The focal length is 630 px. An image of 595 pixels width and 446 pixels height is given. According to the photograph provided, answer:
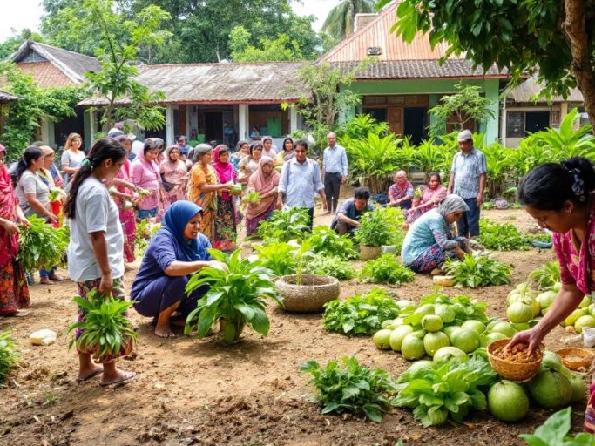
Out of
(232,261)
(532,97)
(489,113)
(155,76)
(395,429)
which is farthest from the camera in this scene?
(155,76)

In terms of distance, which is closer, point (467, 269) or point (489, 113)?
point (467, 269)

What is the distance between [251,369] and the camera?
14.7 feet

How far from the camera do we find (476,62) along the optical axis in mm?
5849

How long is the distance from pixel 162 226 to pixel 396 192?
664 centimetres

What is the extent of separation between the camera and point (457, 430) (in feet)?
11.0

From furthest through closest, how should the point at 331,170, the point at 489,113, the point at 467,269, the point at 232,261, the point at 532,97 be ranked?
the point at 489,113, the point at 331,170, the point at 532,97, the point at 467,269, the point at 232,261

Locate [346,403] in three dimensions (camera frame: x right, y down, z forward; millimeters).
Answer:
(279, 1032, 3600)

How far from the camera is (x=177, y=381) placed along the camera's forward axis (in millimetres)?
4309

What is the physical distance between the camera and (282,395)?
395cm

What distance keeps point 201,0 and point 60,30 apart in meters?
9.83

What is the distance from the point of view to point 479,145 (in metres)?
15.6

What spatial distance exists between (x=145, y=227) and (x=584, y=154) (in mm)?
9711

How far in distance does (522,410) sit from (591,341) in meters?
1.55

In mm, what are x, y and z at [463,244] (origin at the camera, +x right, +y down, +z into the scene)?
(1968, 252, 7419)

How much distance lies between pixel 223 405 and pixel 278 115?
20710 mm

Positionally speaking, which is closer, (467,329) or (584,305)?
(467,329)

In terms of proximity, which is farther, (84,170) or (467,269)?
(467,269)

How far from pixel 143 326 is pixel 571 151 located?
37.6 ft

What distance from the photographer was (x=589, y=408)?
9.10 ft

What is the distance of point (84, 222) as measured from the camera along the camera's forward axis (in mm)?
4084

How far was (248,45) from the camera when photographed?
104 feet

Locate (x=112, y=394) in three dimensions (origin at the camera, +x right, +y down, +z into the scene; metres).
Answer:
(-1.19, 1.10, 4.10)
